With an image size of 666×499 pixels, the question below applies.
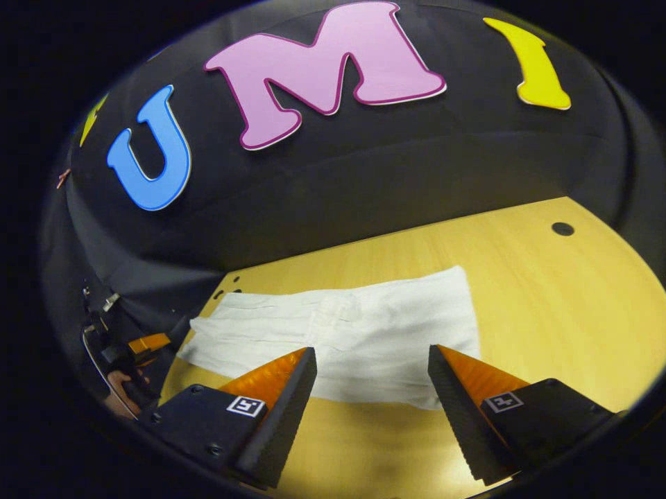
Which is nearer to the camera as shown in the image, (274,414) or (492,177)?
(274,414)

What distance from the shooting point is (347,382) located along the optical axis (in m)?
0.261

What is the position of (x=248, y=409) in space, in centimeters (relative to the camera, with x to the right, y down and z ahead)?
(-3.9, 7.5, 6.5)

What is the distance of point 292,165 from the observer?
39.6 centimetres

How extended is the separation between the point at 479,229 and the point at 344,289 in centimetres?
33.0

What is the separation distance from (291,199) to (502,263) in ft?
1.455

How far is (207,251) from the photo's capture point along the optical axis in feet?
2.023

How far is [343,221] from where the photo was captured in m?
0.509

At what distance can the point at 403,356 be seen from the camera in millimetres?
258

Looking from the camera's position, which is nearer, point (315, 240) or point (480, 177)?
point (480, 177)

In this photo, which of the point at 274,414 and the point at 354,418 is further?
the point at 354,418

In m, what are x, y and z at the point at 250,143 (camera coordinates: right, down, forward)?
(-0.159, -0.221, 0.351)

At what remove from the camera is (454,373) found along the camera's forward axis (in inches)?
3.58

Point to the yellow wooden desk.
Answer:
[564, 298]

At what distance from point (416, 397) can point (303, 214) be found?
0.450m

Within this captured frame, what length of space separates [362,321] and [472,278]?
209 mm

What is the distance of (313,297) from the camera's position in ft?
1.512

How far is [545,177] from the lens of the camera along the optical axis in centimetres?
31.1
